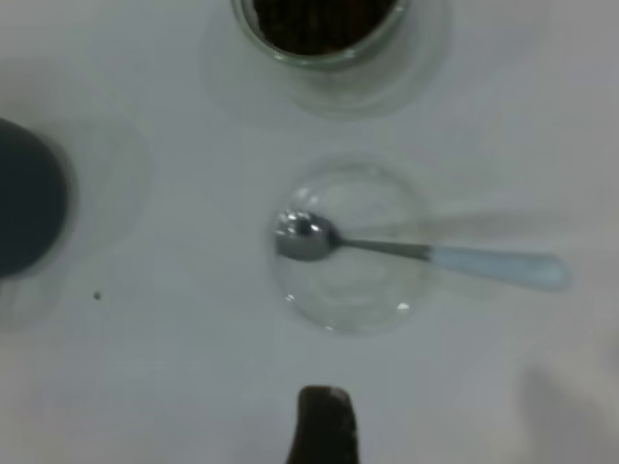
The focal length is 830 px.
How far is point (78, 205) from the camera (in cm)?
49.0
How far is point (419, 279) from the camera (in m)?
0.412
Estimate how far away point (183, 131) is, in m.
0.477
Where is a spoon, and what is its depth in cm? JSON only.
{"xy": [306, 238], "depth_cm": 43.1}
